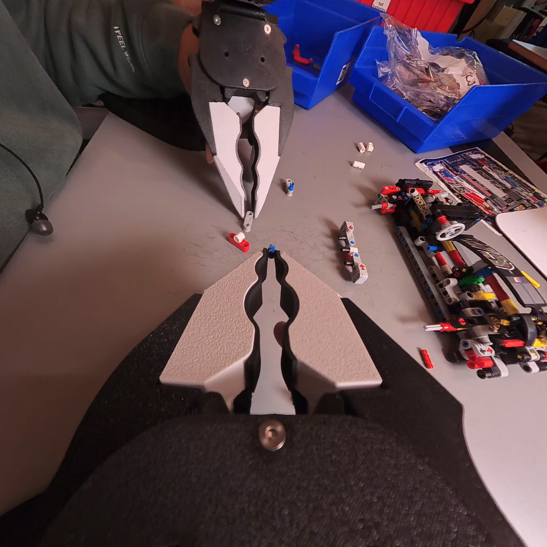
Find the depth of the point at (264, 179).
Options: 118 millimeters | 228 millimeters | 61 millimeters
228 millimeters
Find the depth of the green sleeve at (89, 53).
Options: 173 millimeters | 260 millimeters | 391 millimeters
260 millimeters
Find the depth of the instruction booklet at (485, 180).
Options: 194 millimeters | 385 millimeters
385 millimeters
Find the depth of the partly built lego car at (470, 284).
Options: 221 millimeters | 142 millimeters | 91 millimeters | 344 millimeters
221 millimeters
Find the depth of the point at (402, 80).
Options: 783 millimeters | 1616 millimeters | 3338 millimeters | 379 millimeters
379 millimeters
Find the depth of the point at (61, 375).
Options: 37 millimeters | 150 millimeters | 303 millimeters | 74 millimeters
150 millimeters
